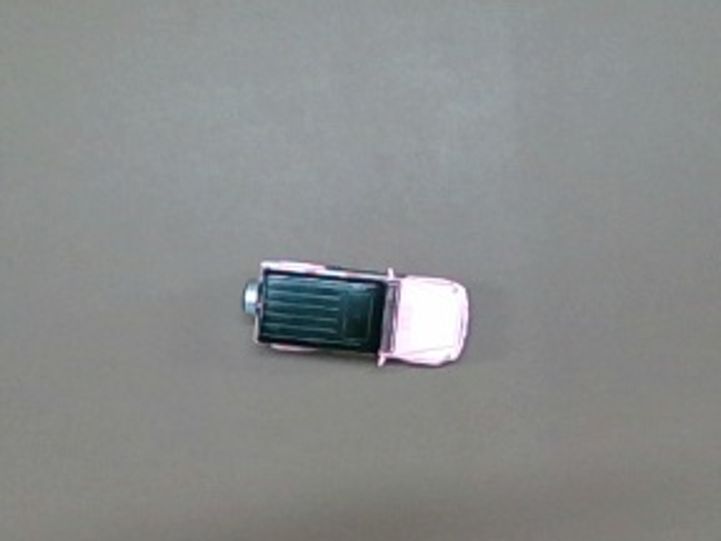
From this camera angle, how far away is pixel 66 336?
604 mm

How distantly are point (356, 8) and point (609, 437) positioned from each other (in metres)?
0.302

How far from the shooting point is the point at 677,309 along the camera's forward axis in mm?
598

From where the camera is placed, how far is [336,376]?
602 millimetres

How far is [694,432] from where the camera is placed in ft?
1.961

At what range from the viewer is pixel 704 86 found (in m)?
0.598

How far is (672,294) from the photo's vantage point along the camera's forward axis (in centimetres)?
59.8

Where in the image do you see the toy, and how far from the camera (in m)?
[356, 314], 0.562 m

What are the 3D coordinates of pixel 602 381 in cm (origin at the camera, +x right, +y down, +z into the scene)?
(15.0, 7.0, 59.9)

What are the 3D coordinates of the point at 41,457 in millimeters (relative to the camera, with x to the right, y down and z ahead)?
(-202, 118, 604)

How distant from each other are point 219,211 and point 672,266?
279mm

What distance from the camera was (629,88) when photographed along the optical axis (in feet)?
1.964

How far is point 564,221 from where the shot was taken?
0.600 meters

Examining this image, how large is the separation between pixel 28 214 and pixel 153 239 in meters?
0.078

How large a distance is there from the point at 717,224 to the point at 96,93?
384mm
